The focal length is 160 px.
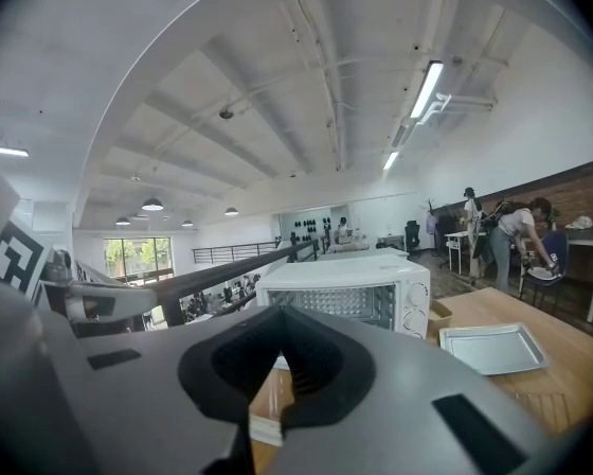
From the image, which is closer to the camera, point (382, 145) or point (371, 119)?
point (371, 119)

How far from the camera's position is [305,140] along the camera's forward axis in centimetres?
385.7

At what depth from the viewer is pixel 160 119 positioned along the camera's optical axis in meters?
2.083

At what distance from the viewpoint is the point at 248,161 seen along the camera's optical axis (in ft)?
14.318

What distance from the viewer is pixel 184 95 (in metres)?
1.815

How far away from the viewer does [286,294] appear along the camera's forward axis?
0.530 metres

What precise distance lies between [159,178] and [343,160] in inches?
247.08

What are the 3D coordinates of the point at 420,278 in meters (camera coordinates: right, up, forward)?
(0.272, -0.092, 0.302)

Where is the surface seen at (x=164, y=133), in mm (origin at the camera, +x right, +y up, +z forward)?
(-2973, 2355, 2502)

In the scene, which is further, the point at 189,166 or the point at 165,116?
the point at 189,166

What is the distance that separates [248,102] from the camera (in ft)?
7.119

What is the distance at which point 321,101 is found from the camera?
2458mm

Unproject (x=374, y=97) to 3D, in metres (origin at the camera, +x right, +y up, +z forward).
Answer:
(1.509, 2.564, 2.213)

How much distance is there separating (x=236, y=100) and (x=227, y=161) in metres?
3.031

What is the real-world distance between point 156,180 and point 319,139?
548.7cm

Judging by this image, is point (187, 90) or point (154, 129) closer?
point (187, 90)

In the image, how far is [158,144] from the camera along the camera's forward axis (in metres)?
2.809

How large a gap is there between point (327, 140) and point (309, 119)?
1.012m

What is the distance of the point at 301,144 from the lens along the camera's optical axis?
4.068 m

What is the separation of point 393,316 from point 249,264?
795 mm

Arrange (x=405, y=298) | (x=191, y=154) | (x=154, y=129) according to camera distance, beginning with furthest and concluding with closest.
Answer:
(x=191, y=154)
(x=154, y=129)
(x=405, y=298)

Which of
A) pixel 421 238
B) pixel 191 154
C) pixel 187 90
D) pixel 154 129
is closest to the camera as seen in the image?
pixel 187 90

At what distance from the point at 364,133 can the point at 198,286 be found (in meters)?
4.549
